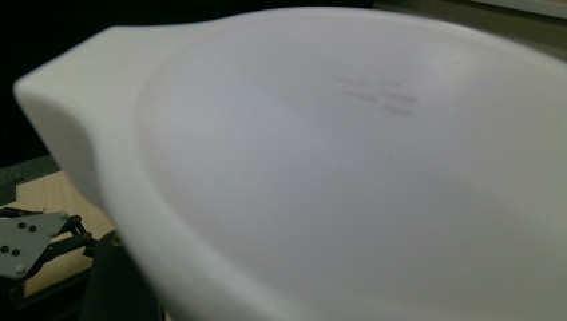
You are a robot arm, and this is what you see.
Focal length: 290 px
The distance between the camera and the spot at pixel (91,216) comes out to 37cm.
